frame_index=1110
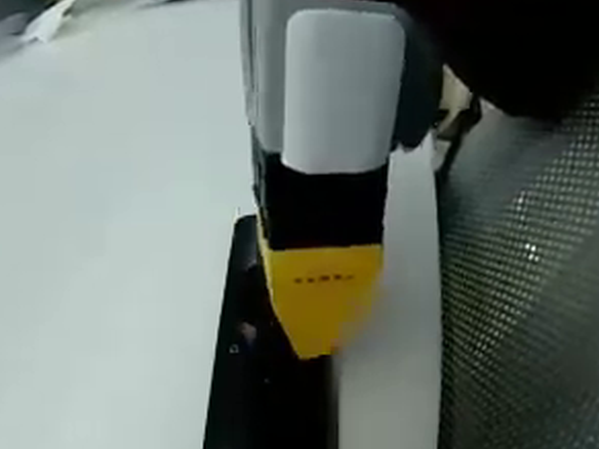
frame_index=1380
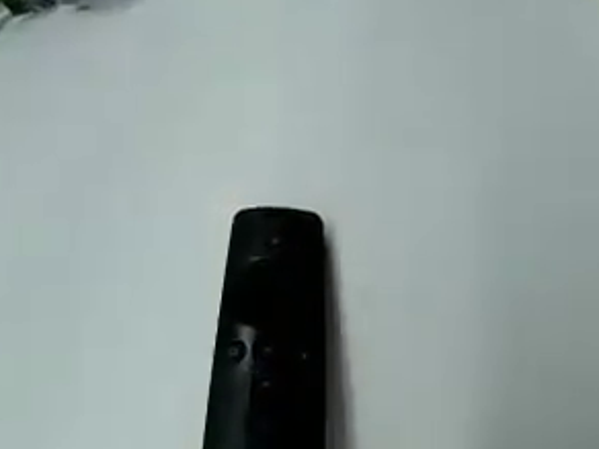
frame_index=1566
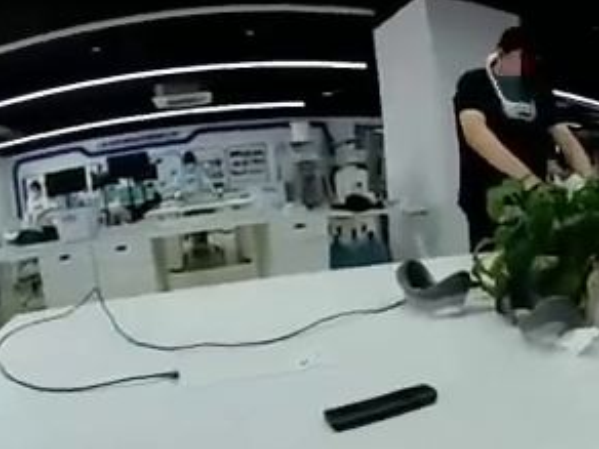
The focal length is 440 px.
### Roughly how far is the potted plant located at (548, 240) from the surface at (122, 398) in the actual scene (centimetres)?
around 76.7 cm

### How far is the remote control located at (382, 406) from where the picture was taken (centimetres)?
around 48.5 cm

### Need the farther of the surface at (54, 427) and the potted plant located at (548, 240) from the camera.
the potted plant located at (548, 240)

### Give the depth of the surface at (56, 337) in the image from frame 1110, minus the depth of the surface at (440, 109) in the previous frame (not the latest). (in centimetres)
-7.4 cm

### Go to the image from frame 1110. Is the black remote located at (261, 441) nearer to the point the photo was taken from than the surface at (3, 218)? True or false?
true

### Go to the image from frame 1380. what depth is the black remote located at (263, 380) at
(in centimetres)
around 12.0 cm

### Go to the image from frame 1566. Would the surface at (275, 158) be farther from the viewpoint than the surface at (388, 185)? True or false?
true

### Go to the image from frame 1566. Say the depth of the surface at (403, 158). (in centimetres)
around 303.3 cm

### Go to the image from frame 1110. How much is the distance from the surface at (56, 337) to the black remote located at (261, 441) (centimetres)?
around 9.5 cm

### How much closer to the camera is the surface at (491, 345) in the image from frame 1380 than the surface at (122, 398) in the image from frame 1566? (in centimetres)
40.7 cm

